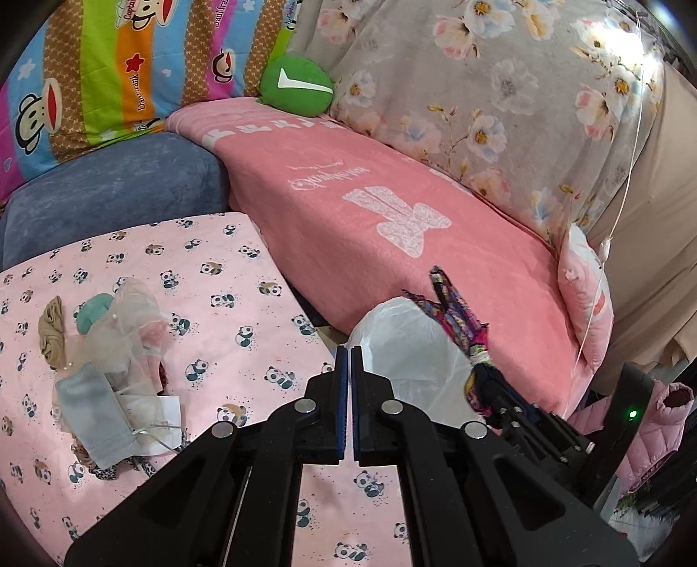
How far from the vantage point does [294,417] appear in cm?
7.4

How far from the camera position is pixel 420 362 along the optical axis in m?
0.526

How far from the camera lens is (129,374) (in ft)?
0.617

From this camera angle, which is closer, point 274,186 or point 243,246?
point 243,246

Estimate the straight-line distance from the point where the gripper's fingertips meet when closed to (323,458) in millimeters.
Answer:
65

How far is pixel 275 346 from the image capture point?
33.6 cm

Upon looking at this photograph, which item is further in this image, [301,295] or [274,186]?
[301,295]

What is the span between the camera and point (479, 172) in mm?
894

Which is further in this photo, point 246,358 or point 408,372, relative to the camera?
point 408,372

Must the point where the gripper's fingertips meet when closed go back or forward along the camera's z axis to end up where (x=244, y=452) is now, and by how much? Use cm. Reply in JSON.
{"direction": "back", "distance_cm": 6.6}

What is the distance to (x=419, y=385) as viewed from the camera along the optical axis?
1.782 ft

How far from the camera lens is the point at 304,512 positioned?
0.662ft

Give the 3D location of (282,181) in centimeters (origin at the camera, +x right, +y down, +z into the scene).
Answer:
(-15.1, -23.1, 56.5)

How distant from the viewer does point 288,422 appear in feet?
0.233

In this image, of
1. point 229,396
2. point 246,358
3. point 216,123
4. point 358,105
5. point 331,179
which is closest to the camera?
point 229,396

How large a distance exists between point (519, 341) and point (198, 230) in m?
0.657

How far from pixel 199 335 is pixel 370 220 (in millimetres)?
386

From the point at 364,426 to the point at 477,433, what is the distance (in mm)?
35

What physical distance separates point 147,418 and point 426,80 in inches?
47.46

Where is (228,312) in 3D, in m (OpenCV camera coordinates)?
(-0.168, 0.040, 0.344)

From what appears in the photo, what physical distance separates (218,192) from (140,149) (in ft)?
1.131

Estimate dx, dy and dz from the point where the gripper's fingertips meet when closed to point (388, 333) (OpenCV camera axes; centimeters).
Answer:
(7.1, 5.4, 34.3)

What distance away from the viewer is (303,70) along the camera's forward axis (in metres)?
0.940

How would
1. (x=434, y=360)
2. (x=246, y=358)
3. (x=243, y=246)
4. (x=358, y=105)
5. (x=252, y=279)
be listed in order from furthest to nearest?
(x=358, y=105)
(x=434, y=360)
(x=243, y=246)
(x=252, y=279)
(x=246, y=358)

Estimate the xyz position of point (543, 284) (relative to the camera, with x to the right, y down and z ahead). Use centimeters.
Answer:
(56.4, 0.2, 63.5)

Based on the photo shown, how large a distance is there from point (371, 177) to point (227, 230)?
0.437m

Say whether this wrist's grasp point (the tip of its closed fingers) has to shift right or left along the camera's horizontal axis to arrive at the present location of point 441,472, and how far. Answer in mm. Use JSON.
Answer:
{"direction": "right", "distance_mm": 23}
